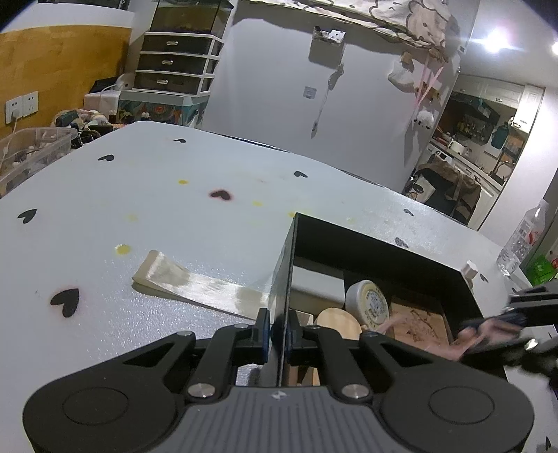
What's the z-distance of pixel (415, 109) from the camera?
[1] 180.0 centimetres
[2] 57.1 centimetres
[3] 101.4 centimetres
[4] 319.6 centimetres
3

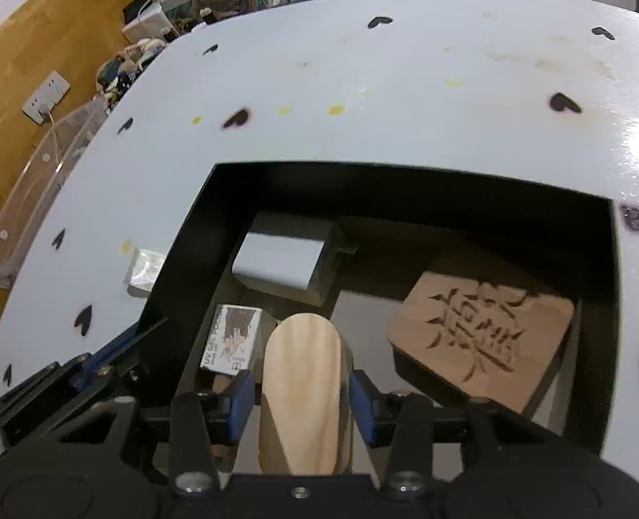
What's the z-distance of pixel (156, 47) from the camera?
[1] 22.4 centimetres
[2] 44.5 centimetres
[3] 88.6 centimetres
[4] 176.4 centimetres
3

